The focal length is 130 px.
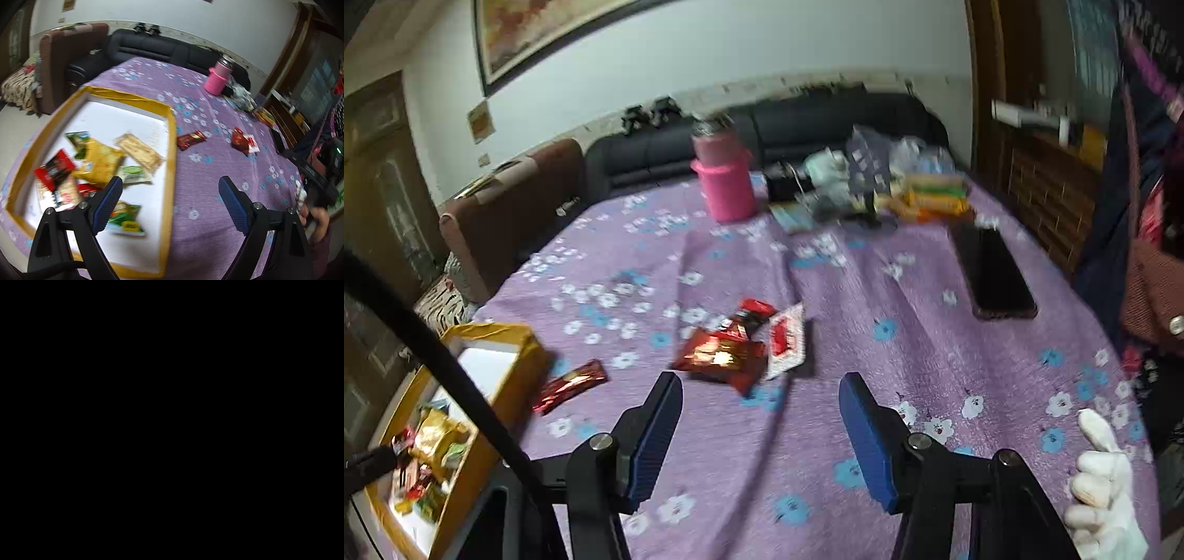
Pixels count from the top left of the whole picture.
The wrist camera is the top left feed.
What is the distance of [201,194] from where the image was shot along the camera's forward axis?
0.727 ft

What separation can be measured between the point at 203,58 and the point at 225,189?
1.536 meters

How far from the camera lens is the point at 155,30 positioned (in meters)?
1.152

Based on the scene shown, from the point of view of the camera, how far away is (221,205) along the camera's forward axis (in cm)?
21.6

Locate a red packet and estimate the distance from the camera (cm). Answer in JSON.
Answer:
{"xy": [239, 139], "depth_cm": 33.3}

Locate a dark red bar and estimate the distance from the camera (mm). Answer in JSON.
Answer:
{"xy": [190, 139], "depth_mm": 293}

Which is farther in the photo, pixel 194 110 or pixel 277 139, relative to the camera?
pixel 277 139

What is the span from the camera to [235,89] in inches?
23.01

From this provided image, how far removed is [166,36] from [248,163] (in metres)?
1.648

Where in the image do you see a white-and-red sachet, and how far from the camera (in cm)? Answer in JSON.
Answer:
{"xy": [252, 143], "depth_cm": 36.6}

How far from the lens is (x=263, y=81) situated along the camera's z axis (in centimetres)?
151.6

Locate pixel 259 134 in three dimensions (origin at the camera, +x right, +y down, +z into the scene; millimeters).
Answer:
(342, -26, 445)

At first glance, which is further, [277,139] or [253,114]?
[253,114]

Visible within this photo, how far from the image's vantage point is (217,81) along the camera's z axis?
19.42 inches

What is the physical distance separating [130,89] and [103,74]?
15.6cm

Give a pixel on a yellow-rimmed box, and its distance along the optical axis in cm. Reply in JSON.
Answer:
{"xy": [171, 140], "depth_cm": 24.2}

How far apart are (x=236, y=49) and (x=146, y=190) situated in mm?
1862

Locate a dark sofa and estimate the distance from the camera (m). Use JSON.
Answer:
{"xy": [149, 46], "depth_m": 1.166}

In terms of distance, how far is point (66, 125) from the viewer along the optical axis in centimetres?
20.8

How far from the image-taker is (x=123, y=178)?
6.90 inches

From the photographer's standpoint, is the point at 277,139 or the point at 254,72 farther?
the point at 254,72

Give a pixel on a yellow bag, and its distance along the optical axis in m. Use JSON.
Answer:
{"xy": [100, 161], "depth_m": 0.164}

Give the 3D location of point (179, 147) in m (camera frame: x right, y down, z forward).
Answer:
(0.015, 0.014, 0.276)
